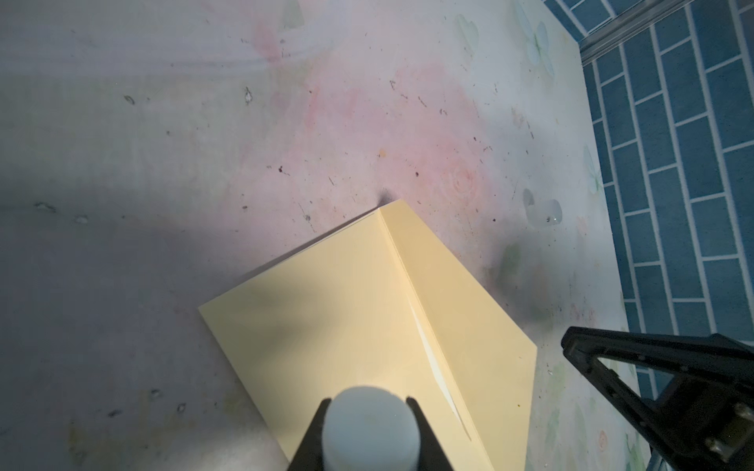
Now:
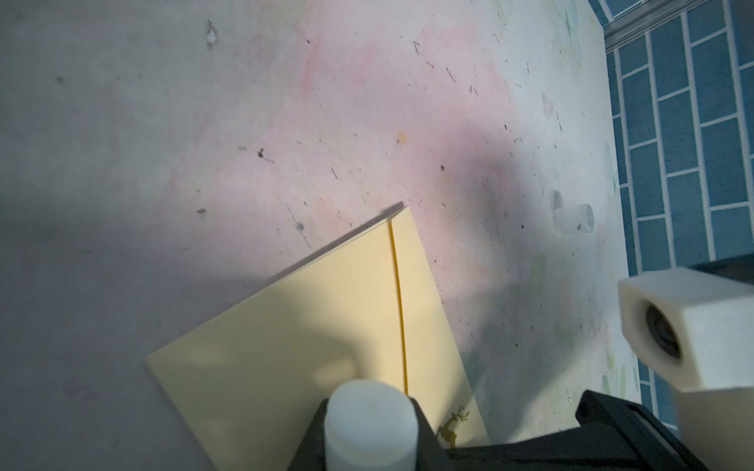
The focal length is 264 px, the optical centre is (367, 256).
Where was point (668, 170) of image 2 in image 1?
[649, 167]
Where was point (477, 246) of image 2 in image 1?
[450, 235]
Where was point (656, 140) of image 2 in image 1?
[636, 140]
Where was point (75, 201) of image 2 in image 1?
[176, 201]
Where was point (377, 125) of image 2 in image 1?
[362, 144]
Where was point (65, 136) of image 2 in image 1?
[171, 164]
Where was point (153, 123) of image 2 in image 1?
[216, 154]
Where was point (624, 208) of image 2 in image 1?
[611, 204]
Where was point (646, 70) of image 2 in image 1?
[622, 77]
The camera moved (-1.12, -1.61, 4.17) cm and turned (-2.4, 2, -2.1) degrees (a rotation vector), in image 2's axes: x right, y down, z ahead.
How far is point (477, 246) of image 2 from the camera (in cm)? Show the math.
Same point in image 1: (450, 235)
Lens distortion: small
Corrected for the turn = (450, 235) rotated by (2.4, -2, 2.1) degrees = (441, 227)
Disparity in x = 441 - 477 = -36 px
Pixels from centre = 441 - 367 = 74 px
Depth = (focal length × move right - pixels from centre × move ahead) / disparity = (264 × (-1.12) - 74 × 4.17) / (-36) = (-295.68 - 308.58) / (-36) = -604.26 / (-36) = 16.8 cm
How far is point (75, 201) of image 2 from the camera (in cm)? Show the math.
Same point in image 1: (176, 201)
Lens distortion: small
Corrected for the turn = (176, 201) rotated by (2.4, -2, 2.1) degrees = (162, 180)
Disparity in x = 162 - 75 = 87 px
Pixels from centre = 162 - 367 = -205 px
Depth = (focal length × move right - pixels from centre × move ahead) / disparity = (264 × (-1.12) - (-205) × 4.17) / 87 = (-295.68 - (-854.85)) / 87 = 559.17 / 87 = 6.4 cm
